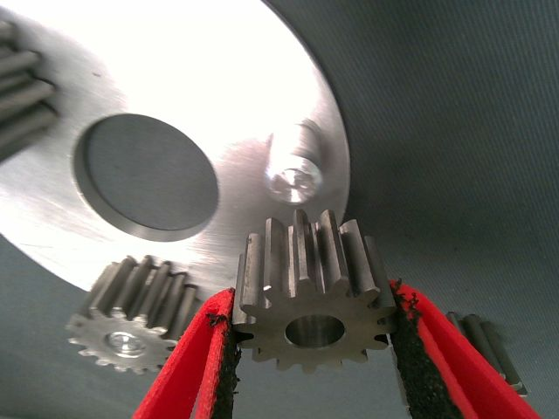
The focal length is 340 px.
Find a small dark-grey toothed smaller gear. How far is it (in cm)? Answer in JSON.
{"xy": [131, 322], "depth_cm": 11.7}
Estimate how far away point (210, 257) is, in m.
0.13
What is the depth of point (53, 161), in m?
0.11
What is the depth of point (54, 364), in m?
0.20
